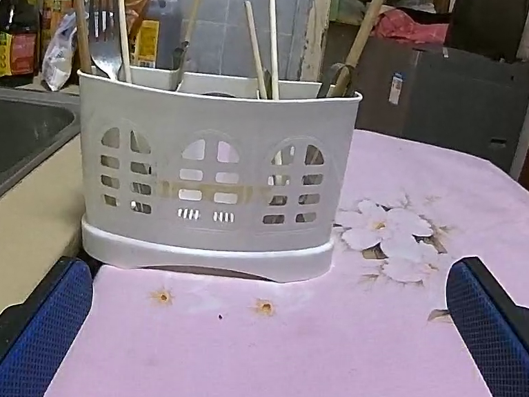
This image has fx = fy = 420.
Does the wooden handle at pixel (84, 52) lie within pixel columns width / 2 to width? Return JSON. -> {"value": "no"}
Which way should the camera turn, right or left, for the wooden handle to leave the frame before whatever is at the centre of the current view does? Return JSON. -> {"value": "right"}
